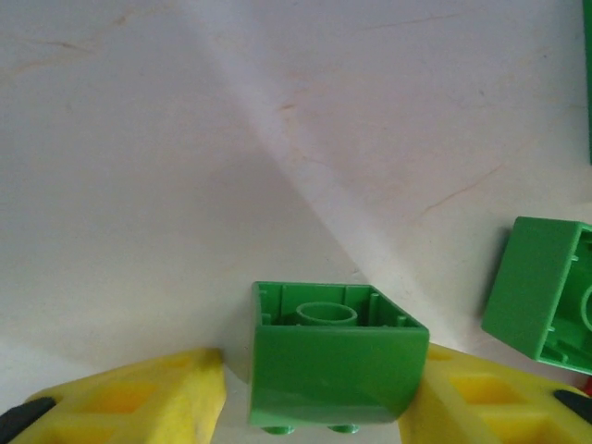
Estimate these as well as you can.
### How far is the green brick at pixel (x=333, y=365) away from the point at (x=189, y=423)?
Estimated: 3.1 centimetres.

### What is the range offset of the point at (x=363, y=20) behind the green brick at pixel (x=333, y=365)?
It's 2.1 centimetres farther away.

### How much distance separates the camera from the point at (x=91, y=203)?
Approximately 8.5 centimetres.

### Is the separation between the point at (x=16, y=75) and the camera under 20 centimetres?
yep

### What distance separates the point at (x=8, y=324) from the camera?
Roughly 8.5 centimetres from the viewpoint.

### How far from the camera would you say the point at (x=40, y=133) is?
That's 8.2 centimetres.

